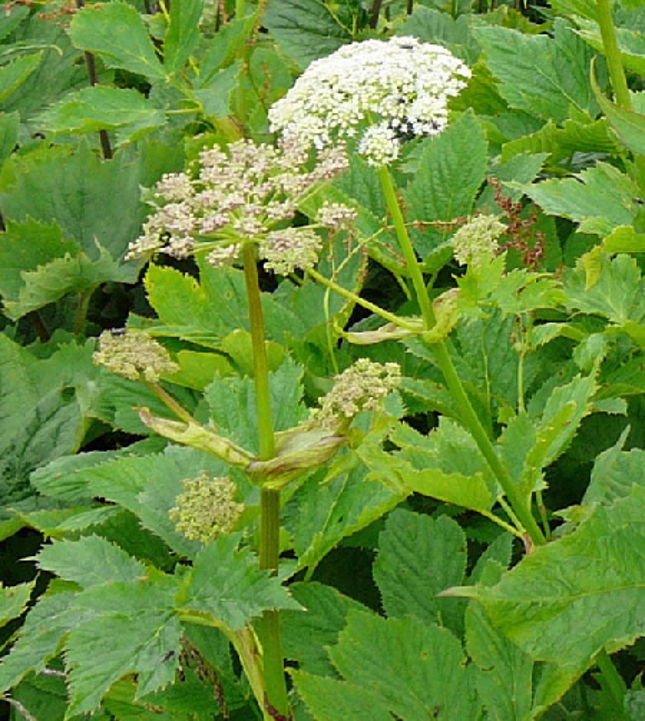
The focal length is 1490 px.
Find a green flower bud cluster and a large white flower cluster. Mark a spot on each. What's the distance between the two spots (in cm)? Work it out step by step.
Green flower bud cluster: at (357, 392), depth ≈ 85.9 cm
Large white flower cluster: at (371, 96), depth ≈ 91.0 cm
Difference across the image ≈ 18.0 cm
Depth difference = 91.0 − 85.9 = 5.1 cm
Total distance = √(difference across the image² + depth difference²) = √(18.0² + 5.1²) = 18.7 cm
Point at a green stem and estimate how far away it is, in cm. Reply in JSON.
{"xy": [450, 367], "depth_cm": 91.9}
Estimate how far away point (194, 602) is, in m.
0.887
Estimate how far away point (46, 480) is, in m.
1.148
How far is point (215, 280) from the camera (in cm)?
125.9
